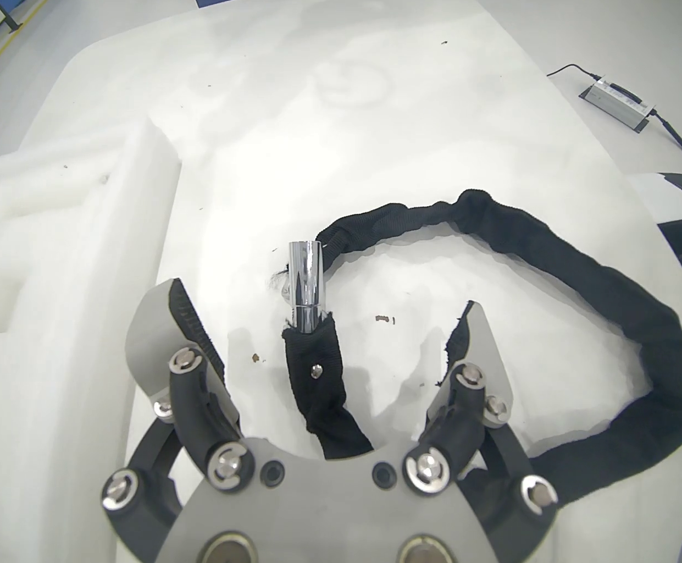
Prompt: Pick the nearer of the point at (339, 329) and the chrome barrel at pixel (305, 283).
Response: chrome barrel at pixel (305, 283)

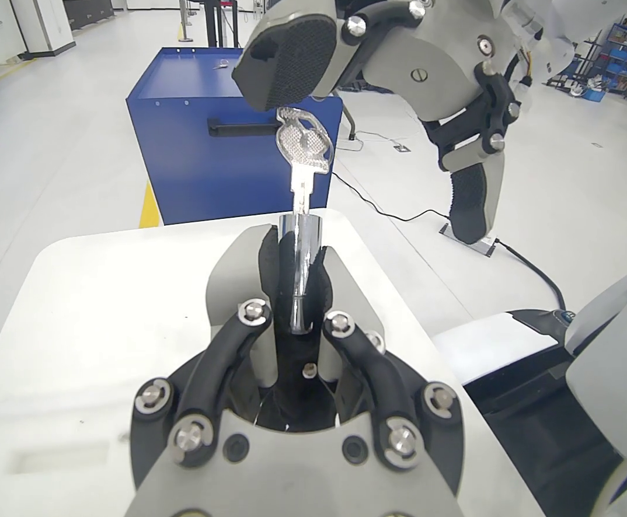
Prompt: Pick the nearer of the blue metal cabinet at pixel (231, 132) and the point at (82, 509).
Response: point at (82, 509)

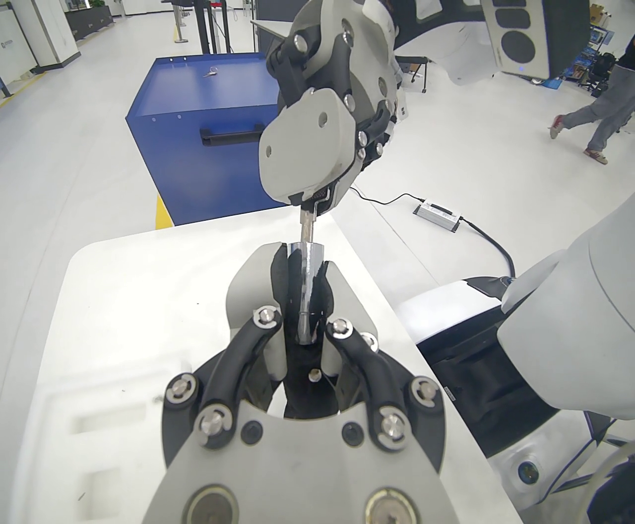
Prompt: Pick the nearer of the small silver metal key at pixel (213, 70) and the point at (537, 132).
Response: small silver metal key at pixel (213, 70)

